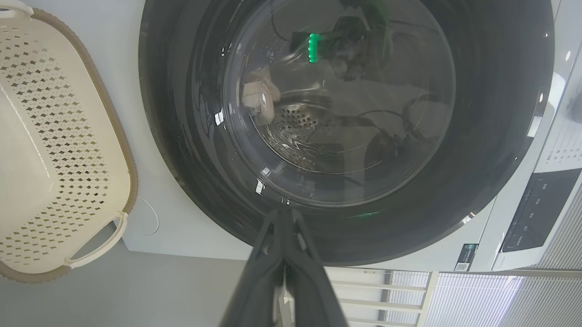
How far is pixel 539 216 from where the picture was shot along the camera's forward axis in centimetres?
38.9

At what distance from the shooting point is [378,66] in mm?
332

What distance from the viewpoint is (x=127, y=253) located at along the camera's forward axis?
0.570 m

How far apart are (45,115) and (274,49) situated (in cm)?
36.0

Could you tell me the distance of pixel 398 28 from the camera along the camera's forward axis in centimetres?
30.7

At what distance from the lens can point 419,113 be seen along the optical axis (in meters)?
0.333

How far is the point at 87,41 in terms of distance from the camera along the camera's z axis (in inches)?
14.03

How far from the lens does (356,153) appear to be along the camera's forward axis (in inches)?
15.06

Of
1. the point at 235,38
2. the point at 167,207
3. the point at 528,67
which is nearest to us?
the point at 528,67

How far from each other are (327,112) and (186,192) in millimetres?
245

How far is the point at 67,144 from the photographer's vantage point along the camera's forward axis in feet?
1.356

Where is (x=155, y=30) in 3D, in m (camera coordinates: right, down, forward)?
(-0.154, -0.152, 0.305)

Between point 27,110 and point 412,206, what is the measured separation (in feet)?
1.899

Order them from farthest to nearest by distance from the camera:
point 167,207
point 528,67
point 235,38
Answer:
point 167,207 > point 235,38 > point 528,67

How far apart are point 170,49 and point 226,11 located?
0.079 meters

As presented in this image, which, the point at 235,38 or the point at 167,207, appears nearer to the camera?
the point at 235,38

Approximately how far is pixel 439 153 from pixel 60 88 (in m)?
0.524

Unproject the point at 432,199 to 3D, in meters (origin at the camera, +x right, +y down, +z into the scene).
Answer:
(0.190, 0.049, 0.358)

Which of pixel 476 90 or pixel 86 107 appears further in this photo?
pixel 86 107

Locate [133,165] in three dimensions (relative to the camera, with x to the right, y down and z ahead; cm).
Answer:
(-25.4, 0.3, 43.3)

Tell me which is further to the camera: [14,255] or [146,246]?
[146,246]

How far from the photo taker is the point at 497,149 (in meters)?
0.303

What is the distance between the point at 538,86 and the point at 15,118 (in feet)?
2.190
